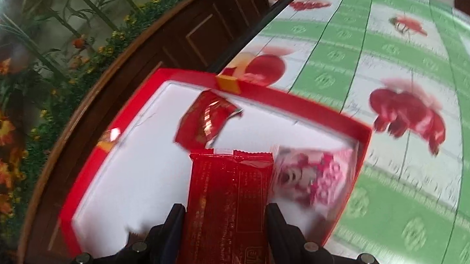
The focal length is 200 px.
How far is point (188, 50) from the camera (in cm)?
90.7
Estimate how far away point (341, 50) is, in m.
0.183
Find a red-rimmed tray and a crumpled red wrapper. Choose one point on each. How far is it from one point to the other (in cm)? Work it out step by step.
Red-rimmed tray: at (318, 110), depth ≈ 13.6 cm
Crumpled red wrapper: at (206, 122), depth ≈ 17.5 cm
Gap across the image ≈ 8.7 cm
Depth gap = 17.5 − 13.6 = 3.9 cm
Straight-line distance = √(gap across the image² + depth gap²) = √(8.7² + 3.9²) = 9.5 cm
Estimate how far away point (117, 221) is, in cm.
19.3
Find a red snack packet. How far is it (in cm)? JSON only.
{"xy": [224, 232], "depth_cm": 10.7}
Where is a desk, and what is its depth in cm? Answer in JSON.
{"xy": [389, 128], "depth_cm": 12.4}
